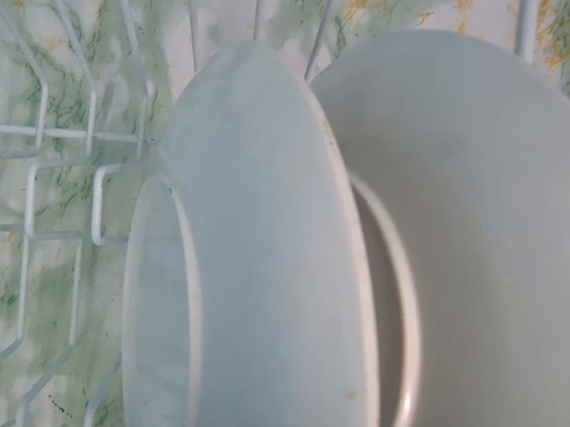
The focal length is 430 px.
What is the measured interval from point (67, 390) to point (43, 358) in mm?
22

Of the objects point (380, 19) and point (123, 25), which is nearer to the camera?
point (123, 25)

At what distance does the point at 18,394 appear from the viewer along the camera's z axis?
0.21 meters

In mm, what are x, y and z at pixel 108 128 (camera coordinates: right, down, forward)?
(-96, -43, 225)

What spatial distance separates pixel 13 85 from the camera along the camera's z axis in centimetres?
21.8

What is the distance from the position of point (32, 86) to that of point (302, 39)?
0.15 meters

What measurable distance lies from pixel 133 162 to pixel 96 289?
0.07 m

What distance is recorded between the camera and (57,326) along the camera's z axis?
0.717 ft

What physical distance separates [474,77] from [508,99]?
11 mm

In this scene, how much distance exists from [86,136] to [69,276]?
0.07m

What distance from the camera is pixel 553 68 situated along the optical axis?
0.26 metres

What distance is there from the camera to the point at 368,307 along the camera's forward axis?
0.07 meters

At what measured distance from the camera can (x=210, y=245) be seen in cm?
9.7

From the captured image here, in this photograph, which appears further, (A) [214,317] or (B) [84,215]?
(B) [84,215]

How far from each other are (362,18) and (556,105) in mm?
168

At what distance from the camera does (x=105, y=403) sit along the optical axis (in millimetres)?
222

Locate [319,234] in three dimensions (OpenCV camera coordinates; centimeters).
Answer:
(0.6, 0.4, 8.0)

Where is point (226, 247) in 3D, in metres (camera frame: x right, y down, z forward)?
(-0.013, 0.007, 0.094)

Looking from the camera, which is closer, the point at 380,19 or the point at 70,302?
the point at 70,302

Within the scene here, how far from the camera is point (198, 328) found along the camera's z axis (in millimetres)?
95

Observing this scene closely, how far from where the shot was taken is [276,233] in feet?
0.28
